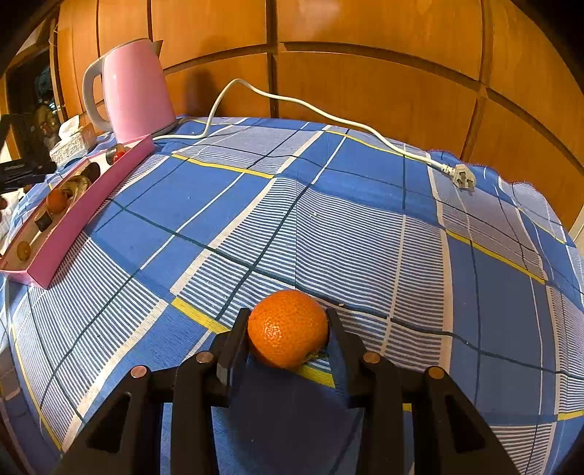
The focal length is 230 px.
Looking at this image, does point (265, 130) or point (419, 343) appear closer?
point (419, 343)

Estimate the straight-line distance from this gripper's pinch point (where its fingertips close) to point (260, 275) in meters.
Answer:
0.033

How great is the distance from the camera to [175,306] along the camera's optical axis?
0.125 metres

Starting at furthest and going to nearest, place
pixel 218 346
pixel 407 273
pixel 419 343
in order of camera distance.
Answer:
pixel 407 273 → pixel 419 343 → pixel 218 346

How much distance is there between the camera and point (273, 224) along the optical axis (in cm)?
17.5

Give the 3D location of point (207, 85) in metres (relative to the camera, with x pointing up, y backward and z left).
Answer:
(0.394, -0.387, 0.187)

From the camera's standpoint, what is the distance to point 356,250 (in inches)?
6.17

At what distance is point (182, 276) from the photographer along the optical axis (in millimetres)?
141

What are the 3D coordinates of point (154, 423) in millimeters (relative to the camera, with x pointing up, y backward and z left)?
(-55, -48, 44)

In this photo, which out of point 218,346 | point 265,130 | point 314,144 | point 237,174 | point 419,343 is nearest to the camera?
point 218,346

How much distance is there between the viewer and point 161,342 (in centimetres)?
10.8

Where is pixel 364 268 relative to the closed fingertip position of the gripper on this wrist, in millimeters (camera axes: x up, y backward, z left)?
(28, -16, -51)

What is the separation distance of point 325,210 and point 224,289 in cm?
10.6

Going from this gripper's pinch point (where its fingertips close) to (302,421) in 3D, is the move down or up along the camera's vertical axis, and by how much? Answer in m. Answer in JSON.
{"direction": "down", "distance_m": 0.041}

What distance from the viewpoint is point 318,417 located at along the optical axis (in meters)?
0.085

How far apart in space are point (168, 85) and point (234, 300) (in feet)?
2.046

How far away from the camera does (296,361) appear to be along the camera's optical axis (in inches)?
3.52

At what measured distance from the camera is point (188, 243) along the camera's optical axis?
0.162 metres

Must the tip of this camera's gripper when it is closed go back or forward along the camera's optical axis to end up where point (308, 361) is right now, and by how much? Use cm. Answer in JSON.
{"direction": "back", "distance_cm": 2.4}

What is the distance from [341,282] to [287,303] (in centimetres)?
5.4

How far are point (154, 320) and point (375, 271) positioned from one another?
14.7cm

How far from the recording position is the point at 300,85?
1.096ft

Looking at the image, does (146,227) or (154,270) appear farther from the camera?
(146,227)

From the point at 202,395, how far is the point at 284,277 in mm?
93

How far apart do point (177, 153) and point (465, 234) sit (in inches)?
14.44

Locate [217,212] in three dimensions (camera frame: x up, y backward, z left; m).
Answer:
(0.037, -0.187, 0.061)

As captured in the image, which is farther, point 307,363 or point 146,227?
point 146,227
